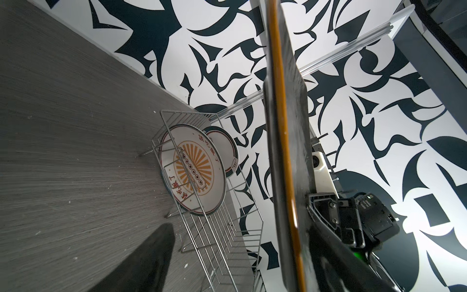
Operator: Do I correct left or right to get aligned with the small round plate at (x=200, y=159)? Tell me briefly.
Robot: Left.
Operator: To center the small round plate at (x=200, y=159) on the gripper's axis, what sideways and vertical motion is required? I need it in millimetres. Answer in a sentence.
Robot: Move 83 mm to the left and 110 mm down.
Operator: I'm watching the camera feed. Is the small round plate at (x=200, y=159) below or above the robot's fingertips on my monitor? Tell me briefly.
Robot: In the picture, the small round plate at (x=200, y=159) is above the robot's fingertips.
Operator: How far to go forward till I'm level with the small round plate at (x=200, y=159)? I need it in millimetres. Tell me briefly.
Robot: Estimated 243 mm.
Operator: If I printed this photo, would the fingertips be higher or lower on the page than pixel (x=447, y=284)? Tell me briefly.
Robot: In the photo, the fingertips appear higher than pixel (x=447, y=284).
